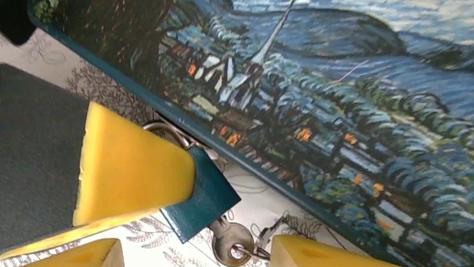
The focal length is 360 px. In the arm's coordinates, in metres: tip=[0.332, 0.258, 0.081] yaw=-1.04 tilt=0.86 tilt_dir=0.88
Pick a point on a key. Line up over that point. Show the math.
Key: pixel (228, 234)
Going straight down, the gripper lands at: (227, 252)
Offset right in the picture ~ 0.001 m
Offset up in the picture ~ 0.005 m
Picture right, in the arm's axes = (cos(yaw), sin(yaw)) = (cos(-1.04), sin(-1.04)) = (0.506, -0.862)
Picture up, in the arm's axes = (-sin(yaw), cos(yaw)) = (0.862, 0.506)
Move = offset right * picture right + offset up * picture up = 0.001 * (0.506, -0.862) + 0.005 * (0.862, 0.506) = (0.005, 0.002) m
Target = tip + move = (0.332, 0.258) + (0.005, 0.002) = (0.337, 0.260) m
Distance to move = sqrt(0.005**2 + 0.002**2) = 0.005 m
Lined up before moving (within 0.02 m)? 0.005 < 0.02, so yes
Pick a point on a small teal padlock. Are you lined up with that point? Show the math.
Small teal padlock: pixel (214, 195)
Going straight down, the gripper lands at: (227, 252)
Offset right in the picture ~ -0.002 m
Offset up in the picture ~ 0.017 m
Picture right, in the arm's axes = (cos(yaw), sin(yaw)) = (cos(-1.04), sin(-1.04)) = (0.506, -0.862)
Picture up, in the arm's axes = (-sin(yaw), cos(yaw)) = (0.862, 0.506)
Move = offset right * picture right + offset up * picture up = -0.002 * (0.506, -0.862) + 0.017 * (0.862, 0.506) = (0.014, 0.010) m
Target = tip + move = (0.332, 0.258) + (0.014, 0.010) = (0.346, 0.268) m
Distance to move = sqrt(0.014**2 + 0.010**2) = 0.017 m
Lined up (within 0.02 m)? 0.017 < 0.02, so yes
